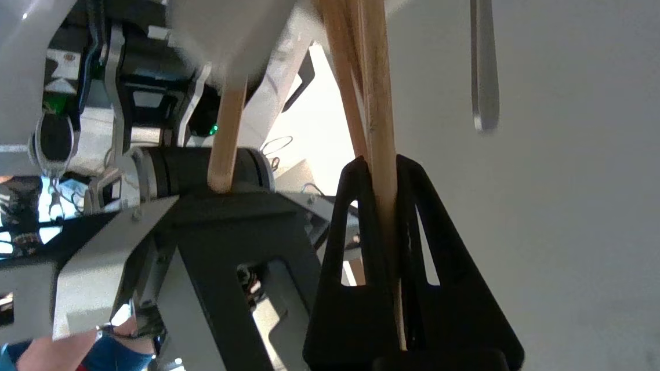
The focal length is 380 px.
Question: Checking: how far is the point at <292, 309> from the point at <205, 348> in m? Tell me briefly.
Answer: Approximately 0.102 metres.

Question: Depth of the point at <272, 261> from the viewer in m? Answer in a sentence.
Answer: It's roughly 0.426 metres from the lens.

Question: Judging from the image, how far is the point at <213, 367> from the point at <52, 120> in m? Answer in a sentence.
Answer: That's roughly 0.272 metres.

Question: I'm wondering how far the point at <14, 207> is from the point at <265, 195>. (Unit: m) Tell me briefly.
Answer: About 1.017 metres, straight-line.

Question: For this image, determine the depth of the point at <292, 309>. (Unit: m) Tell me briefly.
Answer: 0.423 metres from the camera.

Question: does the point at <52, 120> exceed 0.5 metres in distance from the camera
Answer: no

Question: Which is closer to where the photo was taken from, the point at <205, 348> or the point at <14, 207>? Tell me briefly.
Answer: The point at <205, 348>, it seems.

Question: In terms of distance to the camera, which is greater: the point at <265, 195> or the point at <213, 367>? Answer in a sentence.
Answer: The more distant is the point at <265, 195>.

